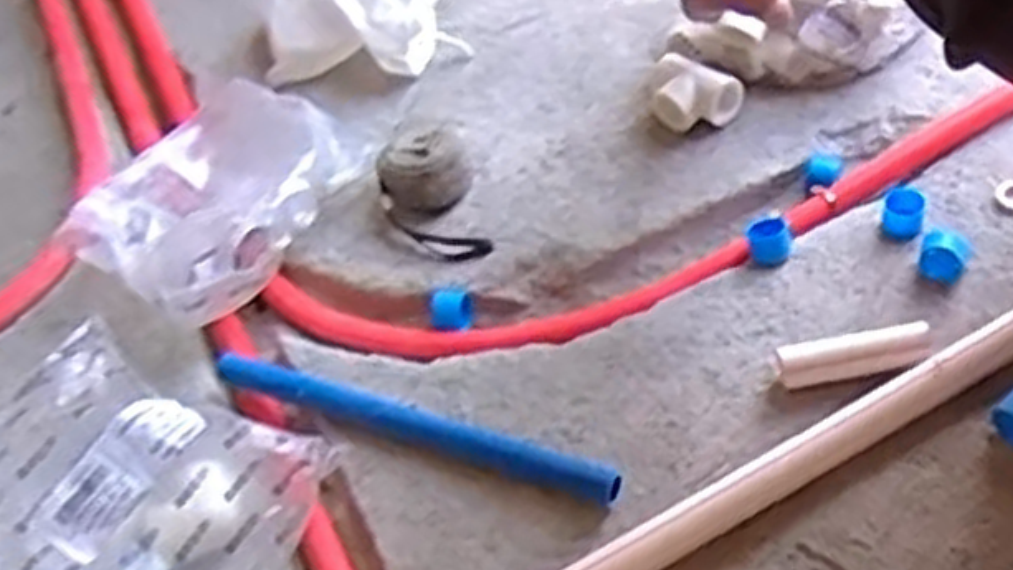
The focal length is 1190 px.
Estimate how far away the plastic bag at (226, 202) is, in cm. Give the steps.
Edge pixels: (125, 286), (311, 102)
Real size ~ 18.6 cm
Apparent size = sqrt((311 - 125)**2 + (286 - 102)**2) = 262 px
Depth = focal length * real size / apparent size = 1190 * 18.6 / 262 = 84.5 cm
